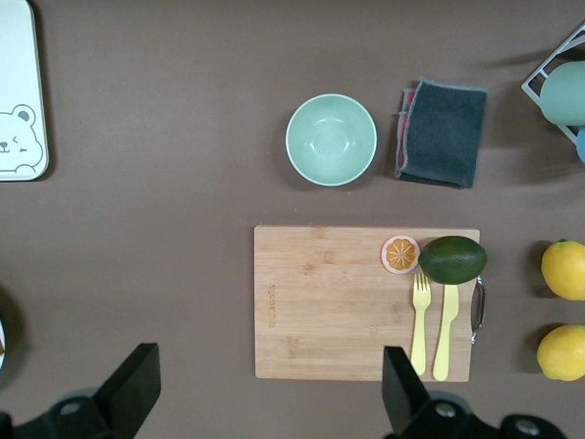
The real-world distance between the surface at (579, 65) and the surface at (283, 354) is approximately 549 mm.
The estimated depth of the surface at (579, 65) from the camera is 443 mm.
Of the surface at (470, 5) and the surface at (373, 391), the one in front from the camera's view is the surface at (470, 5).
